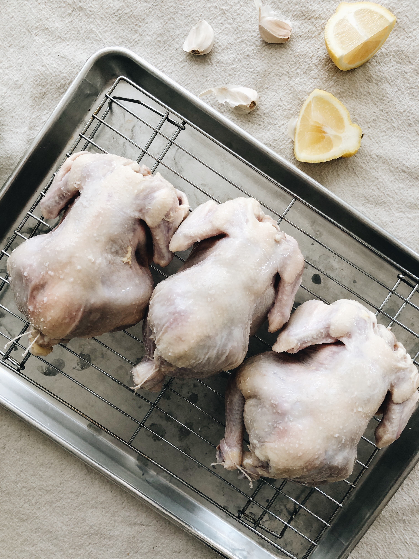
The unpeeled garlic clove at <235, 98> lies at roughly 46.0 cm from the camera.
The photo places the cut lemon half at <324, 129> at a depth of 45.1 cm.
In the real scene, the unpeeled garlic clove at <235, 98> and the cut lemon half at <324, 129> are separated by 7.5 cm, point to point.
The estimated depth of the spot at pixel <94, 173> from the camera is 38.3 cm.
